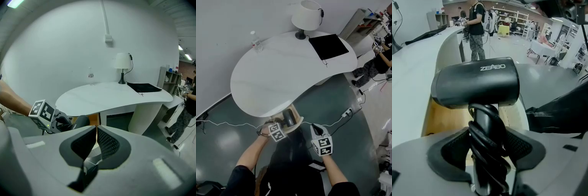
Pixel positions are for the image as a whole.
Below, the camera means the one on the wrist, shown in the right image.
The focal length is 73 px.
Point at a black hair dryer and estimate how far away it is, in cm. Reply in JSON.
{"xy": [475, 84], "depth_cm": 9.6}
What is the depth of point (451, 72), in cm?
10.3
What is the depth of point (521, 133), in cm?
7.8
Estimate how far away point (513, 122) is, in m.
0.174
